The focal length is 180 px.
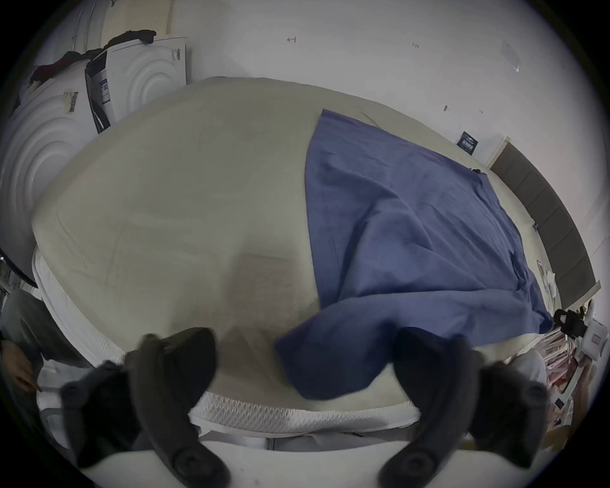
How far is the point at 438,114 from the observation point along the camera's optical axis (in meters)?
0.735

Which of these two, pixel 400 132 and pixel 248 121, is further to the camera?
pixel 400 132

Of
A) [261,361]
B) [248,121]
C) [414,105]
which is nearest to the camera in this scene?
[261,361]

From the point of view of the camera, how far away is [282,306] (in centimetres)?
12.0

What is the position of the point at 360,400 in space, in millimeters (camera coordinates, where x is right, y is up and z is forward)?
(38, -106, 90)

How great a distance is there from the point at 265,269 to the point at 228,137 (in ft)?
0.747

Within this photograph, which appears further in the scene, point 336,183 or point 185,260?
point 336,183

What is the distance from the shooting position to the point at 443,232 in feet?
0.635

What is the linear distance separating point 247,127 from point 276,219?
217 mm

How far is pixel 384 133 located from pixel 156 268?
0.471 meters

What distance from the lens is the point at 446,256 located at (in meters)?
0.168

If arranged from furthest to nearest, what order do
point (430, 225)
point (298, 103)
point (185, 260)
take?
point (298, 103) → point (430, 225) → point (185, 260)

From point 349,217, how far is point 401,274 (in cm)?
7.2

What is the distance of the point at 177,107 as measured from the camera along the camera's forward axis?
0.313 metres

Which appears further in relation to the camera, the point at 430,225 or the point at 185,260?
the point at 430,225

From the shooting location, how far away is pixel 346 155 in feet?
0.797

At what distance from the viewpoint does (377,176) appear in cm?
22.9

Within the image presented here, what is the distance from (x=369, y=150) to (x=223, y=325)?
32.1 cm

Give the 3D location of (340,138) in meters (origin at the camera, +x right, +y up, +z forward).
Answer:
(0.061, 0.181, 0.275)

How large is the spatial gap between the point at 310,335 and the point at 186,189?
0.185m

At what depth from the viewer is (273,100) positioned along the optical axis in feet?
1.222

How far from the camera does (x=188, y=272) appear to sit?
0.119 m

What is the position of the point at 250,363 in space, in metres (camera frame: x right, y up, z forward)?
(-0.034, -0.075, 0.095)
